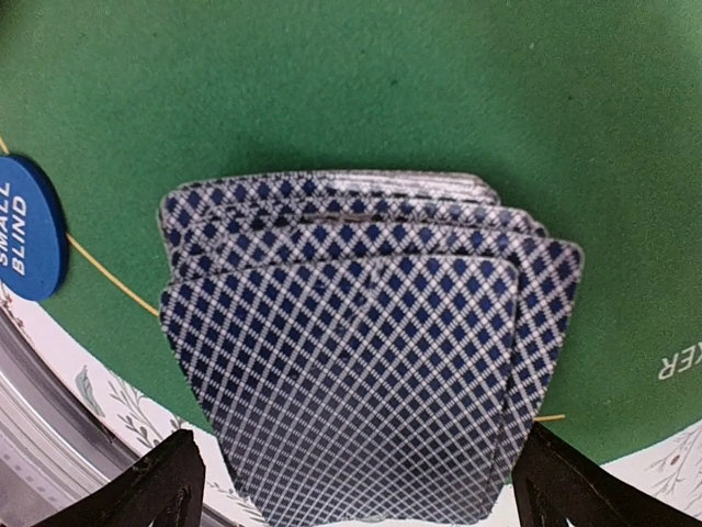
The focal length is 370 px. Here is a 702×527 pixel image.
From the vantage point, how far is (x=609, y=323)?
87 mm

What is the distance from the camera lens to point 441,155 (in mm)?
74

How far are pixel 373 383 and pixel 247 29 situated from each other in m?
0.075

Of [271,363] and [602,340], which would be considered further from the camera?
[602,340]

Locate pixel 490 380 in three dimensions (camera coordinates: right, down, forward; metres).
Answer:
(0.025, 0.021, 0.062)

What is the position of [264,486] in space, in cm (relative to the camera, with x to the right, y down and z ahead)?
(-2.2, 5.6, 8.0)

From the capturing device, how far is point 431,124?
0.071m

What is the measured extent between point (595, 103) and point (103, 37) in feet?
0.379

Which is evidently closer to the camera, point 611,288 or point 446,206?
point 446,206

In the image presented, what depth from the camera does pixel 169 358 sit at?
0.100 meters

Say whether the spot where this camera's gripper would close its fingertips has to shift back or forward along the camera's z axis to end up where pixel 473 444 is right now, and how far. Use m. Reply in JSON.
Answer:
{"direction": "back", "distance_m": 0.024}

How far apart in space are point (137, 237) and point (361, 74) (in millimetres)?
67

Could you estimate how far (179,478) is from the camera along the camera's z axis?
81 millimetres

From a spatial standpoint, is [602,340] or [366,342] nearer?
[366,342]

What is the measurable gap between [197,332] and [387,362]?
0.112ft

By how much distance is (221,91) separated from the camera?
0.071 metres

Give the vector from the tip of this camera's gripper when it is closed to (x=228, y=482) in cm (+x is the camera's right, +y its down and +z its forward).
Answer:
(-5.2, 3.7, 3.4)

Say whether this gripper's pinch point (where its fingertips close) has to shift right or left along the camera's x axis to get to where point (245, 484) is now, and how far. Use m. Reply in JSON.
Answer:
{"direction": "left", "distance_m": 0.028}

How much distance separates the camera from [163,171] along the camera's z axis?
3.07 inches

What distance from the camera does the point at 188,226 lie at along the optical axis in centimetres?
6.1

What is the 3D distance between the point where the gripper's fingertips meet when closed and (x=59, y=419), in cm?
15.3

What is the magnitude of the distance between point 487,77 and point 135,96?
7.8cm

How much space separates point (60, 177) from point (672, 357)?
0.196m

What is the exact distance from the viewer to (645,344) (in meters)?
0.089

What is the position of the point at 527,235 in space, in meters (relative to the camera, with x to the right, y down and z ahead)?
(0.027, -0.004, 0.054)
